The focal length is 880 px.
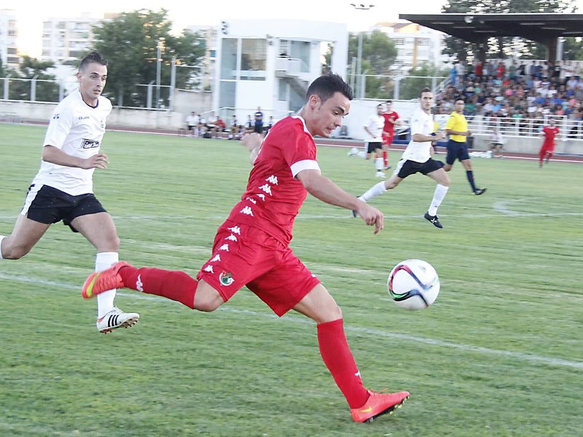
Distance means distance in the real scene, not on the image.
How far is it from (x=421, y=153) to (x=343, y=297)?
6960 millimetres

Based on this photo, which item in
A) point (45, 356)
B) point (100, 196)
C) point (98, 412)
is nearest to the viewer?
point (98, 412)

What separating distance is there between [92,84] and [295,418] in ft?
9.86

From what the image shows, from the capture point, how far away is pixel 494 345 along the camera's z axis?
5.92 m

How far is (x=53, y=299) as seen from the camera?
656 cm

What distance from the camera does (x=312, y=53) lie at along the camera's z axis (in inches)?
2239

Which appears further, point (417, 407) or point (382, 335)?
point (382, 335)

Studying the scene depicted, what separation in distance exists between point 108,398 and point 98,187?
11345mm

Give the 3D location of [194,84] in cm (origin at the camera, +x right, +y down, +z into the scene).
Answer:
(-798, -1102, 7238)

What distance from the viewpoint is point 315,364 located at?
526 cm

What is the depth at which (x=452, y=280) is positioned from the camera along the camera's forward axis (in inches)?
327

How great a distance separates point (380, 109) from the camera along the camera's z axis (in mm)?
24641

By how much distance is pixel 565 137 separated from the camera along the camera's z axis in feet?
141

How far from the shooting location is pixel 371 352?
5581 mm

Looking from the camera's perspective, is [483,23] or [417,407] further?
[483,23]

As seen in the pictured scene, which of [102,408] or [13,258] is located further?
[13,258]

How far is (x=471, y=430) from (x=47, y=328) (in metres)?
2.86

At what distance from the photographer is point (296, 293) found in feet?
14.6

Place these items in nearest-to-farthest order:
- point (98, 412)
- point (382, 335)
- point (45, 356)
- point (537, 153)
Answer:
point (98, 412), point (45, 356), point (382, 335), point (537, 153)

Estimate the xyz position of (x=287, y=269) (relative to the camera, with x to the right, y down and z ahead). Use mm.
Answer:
(-19, 260, 4488)

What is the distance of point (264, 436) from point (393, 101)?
47.2 m

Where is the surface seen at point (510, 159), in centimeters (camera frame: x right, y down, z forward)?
(955, -257, 3872)

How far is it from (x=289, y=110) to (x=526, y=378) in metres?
51.1
